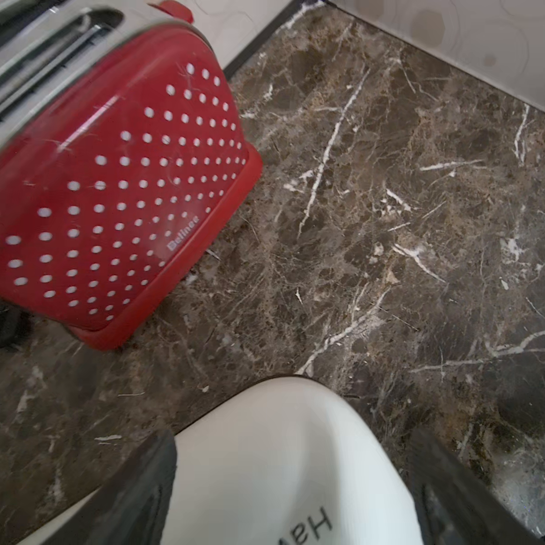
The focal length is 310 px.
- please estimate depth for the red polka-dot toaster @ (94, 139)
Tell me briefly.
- 20.3 cm from the camera.
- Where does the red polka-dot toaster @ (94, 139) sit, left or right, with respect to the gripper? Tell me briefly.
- Hmm, left.
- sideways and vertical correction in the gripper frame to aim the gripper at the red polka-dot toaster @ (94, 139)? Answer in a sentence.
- Move 13.2 cm left and 7.0 cm up.
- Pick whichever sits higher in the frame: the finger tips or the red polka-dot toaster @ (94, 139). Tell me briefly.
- In the frame, the red polka-dot toaster @ (94, 139) appears higher than the finger tips.
